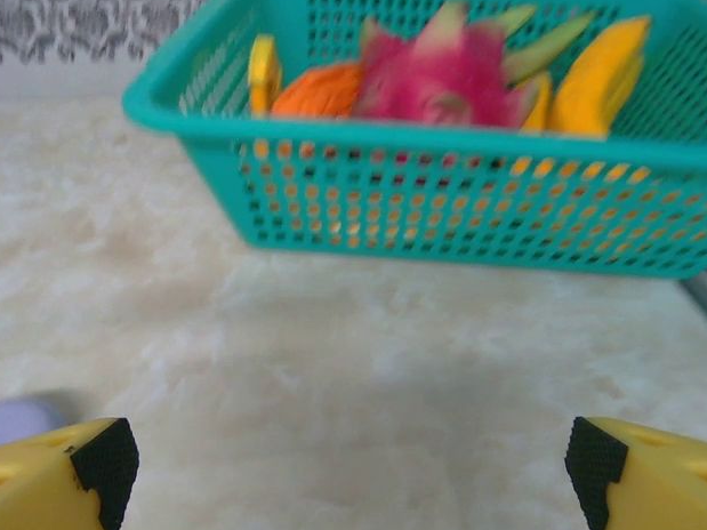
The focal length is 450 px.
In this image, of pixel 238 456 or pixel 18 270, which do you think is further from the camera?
pixel 18 270

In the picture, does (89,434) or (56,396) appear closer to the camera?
(89,434)

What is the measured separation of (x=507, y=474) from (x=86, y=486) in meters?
0.167

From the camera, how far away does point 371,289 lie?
261 mm

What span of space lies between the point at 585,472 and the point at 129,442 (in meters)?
0.092

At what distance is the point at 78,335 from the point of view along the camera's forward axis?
9.21 inches

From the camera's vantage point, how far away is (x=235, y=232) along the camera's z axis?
294 millimetres

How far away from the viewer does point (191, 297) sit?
25.4cm

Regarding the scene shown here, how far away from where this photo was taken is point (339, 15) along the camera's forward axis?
0.377 meters

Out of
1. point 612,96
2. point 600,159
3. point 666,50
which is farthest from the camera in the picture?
point 666,50

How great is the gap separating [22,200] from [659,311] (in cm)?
41.9

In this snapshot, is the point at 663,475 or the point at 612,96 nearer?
the point at 663,475

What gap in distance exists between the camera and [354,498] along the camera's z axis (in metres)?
0.181

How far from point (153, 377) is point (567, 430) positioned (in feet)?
0.647

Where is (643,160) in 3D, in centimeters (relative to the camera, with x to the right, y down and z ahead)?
(11.5, -4.2, 17.8)

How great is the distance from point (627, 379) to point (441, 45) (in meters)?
0.202

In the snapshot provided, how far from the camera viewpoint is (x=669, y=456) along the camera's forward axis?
71mm

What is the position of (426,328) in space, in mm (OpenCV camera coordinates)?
(39, 34, 243)

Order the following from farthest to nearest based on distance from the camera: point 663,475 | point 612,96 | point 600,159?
point 612,96
point 600,159
point 663,475

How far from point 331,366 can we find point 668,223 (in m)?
0.182

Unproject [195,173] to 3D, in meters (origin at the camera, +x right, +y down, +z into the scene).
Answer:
(-0.120, -0.070, 0.341)

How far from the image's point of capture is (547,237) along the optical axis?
24.7 centimetres

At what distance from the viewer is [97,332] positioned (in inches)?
9.27
